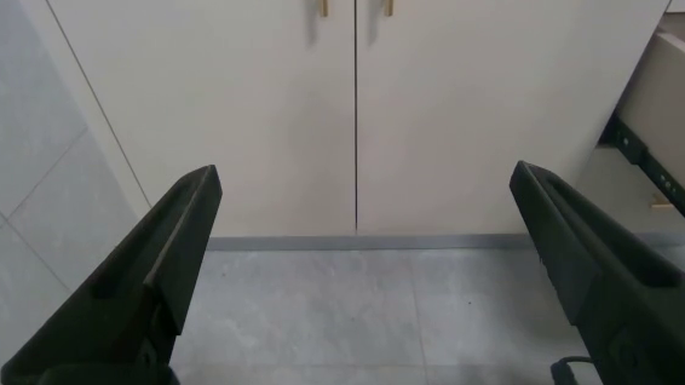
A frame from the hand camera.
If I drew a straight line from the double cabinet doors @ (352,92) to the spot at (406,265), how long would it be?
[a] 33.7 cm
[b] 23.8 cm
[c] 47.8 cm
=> c
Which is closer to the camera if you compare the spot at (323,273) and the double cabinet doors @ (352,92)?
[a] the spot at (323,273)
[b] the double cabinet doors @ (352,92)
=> b
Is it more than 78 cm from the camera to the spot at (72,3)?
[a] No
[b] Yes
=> a
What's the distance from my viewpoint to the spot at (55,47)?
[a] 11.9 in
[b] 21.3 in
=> b
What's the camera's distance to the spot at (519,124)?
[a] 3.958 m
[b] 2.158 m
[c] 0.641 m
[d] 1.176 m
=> c
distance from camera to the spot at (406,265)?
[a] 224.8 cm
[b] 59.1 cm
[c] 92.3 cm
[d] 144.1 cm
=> c
